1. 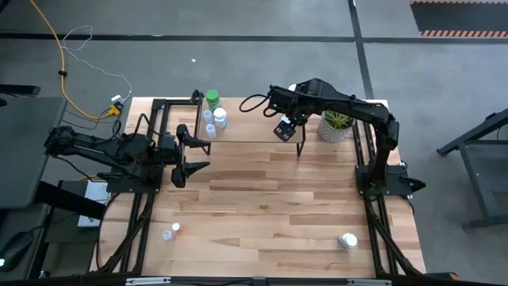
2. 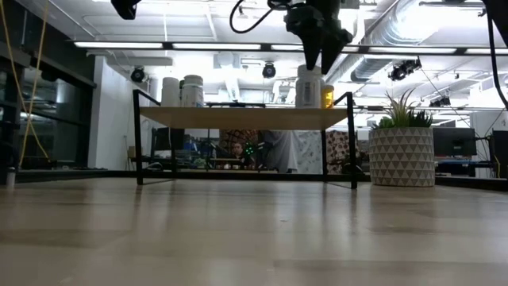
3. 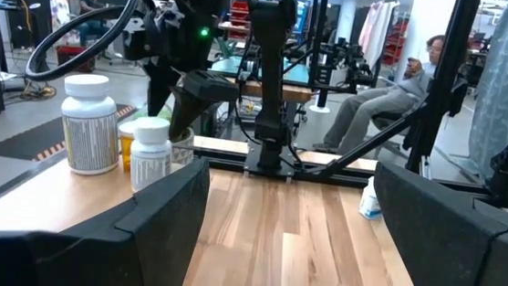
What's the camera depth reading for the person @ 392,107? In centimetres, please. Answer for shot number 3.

266 centimetres

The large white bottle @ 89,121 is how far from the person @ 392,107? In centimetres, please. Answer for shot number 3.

264 centimetres

